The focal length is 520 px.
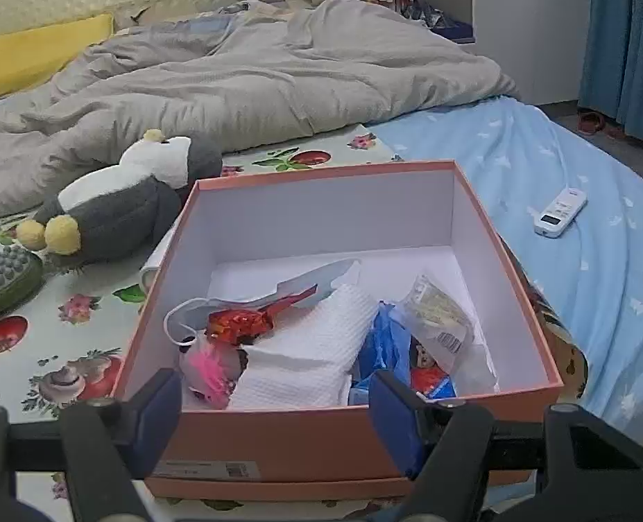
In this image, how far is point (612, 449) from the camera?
7.9 centimetres

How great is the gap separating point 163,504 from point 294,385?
0.150 metres

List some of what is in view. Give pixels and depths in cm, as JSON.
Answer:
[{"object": "white remote", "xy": [560, 211], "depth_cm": 66.7}]

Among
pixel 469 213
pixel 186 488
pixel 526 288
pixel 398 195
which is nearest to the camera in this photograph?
pixel 186 488

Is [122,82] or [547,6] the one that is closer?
[122,82]

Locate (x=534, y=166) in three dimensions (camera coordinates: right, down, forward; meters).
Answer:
(0.353, -0.154, 0.791)

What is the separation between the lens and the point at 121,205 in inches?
23.96

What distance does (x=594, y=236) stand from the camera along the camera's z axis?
0.623 metres

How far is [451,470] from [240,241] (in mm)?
565

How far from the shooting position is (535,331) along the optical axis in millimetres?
344

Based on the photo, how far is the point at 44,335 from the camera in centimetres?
55.0

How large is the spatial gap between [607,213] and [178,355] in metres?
0.607

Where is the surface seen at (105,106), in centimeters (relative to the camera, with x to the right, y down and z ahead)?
(-38.6, -28.2, 84.4)

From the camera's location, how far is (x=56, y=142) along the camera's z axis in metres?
0.794

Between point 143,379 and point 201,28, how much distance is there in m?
1.108

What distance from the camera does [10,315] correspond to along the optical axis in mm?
584

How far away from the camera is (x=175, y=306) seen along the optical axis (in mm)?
470

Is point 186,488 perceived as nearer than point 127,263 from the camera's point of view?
Yes
